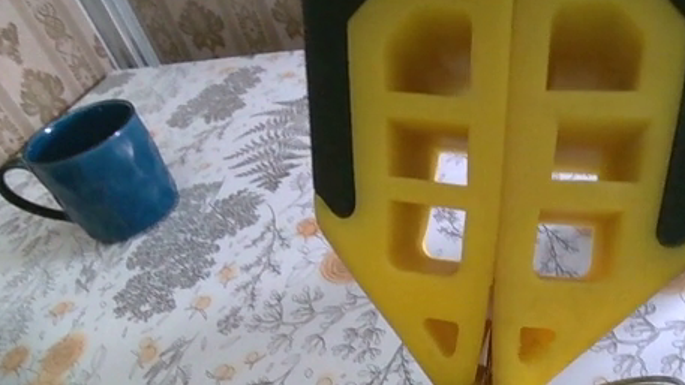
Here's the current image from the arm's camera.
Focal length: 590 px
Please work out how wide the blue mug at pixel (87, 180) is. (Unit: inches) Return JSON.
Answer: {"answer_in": 4.5}
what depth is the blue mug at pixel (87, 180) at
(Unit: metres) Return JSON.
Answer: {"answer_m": 0.428}
